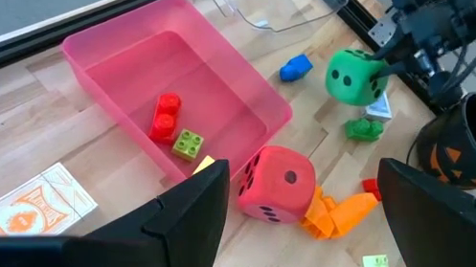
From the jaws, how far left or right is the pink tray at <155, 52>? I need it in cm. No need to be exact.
left by 20 cm

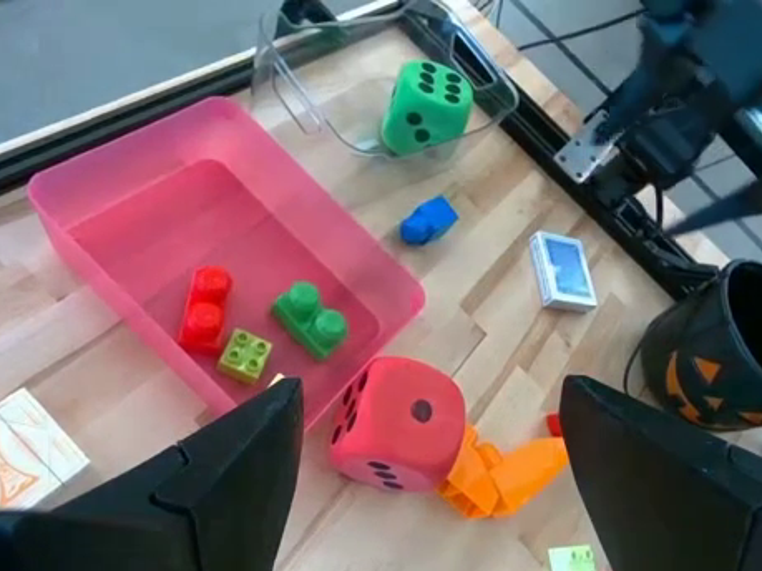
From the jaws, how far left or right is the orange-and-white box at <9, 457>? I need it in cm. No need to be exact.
left by 24 cm

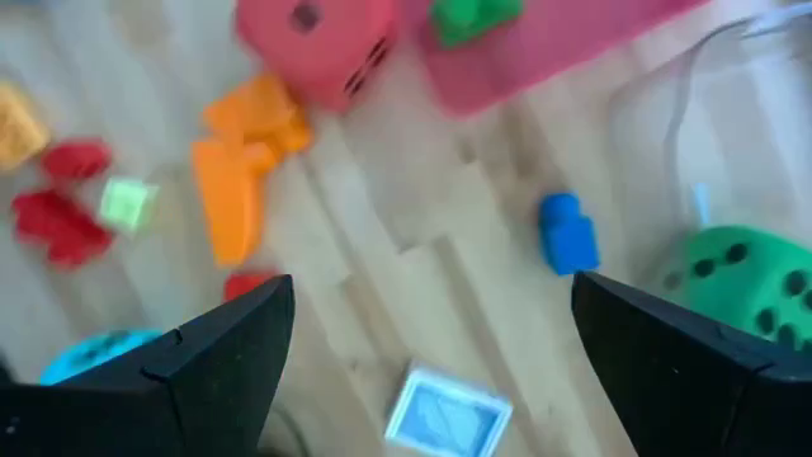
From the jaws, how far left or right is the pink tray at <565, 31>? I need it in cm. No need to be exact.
right by 11 cm

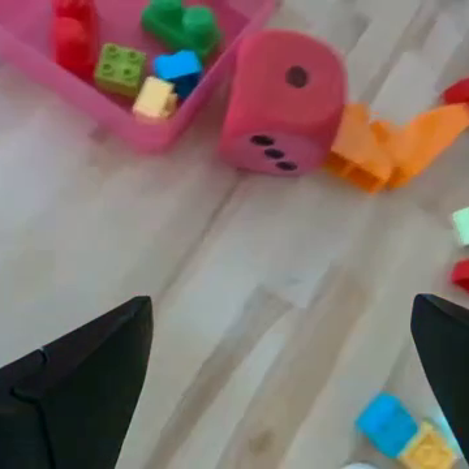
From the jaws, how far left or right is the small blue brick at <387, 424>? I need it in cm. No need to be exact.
right by 9 cm

